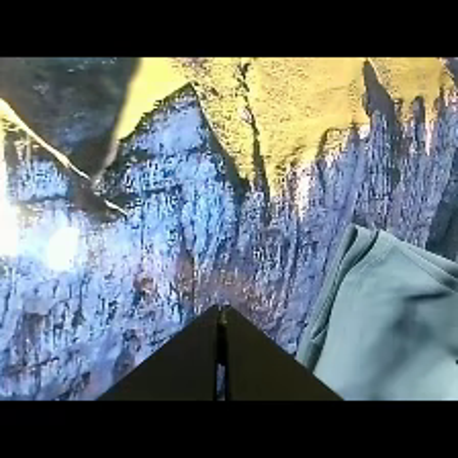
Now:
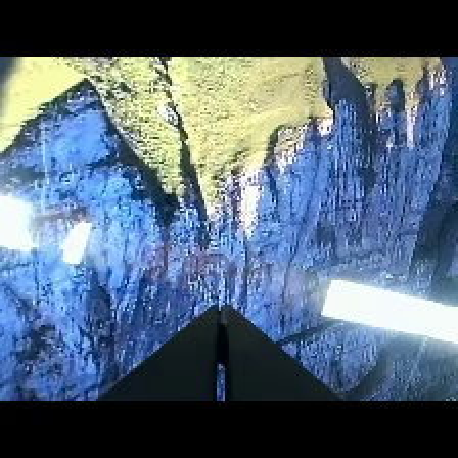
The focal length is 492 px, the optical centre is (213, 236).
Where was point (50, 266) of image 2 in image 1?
[152, 230]
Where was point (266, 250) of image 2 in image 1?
[314, 230]
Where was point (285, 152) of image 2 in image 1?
[332, 150]
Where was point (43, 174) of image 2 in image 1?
[153, 156]
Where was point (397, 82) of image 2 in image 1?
[419, 99]
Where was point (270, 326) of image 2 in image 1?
[313, 294]
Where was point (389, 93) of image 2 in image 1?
[413, 107]
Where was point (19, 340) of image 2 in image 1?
[126, 288]
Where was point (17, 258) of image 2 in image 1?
[130, 222]
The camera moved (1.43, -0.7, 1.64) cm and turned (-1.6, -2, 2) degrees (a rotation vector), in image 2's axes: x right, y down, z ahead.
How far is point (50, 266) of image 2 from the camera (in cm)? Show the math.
In image 1: (152, 230)
Lens distortion: small
Without the rotation = (152, 230) rotated by (1.6, 2, -2) degrees = (169, 218)
Disparity in x = 169 - 50 = 119 px
Pixels from centre = 169 - 213 = -44 px
Depth = (focal length * move right - pixels from centre * move ahead) / disparity = (492 * 1.43 - (-44) * 1.64) / 119 = (703.56 - (-72.16)) / 119 = 775.72 / 119 = 6.5 cm
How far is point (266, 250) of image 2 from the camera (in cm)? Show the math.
In image 1: (314, 230)
Lens distortion: small
Without the rotation = (314, 230) rotated by (1.6, 2, -2) degrees = (332, 212)
Disparity in x = 332 - 266 = 66 px
Pixels from centre = 332 - 213 = 119 px
Depth = (focal length * move right - pixels from centre * move ahead) / disparity = (492 * 1.43 - 119 * 1.64) / 66 = (703.56 - 195.16) / 66 = 508.4 / 66 = 7.7 cm
